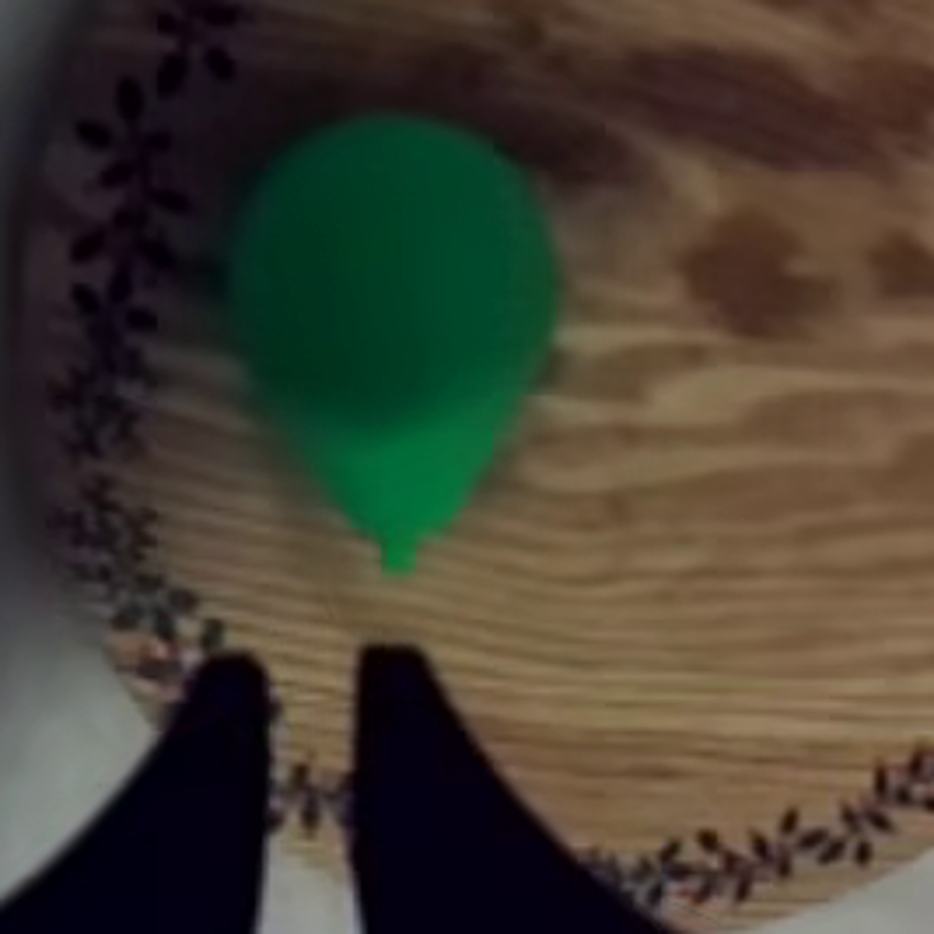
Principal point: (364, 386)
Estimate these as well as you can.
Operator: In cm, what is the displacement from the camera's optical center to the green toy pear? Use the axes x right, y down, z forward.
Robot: [0.5, -1.5, 23.5]
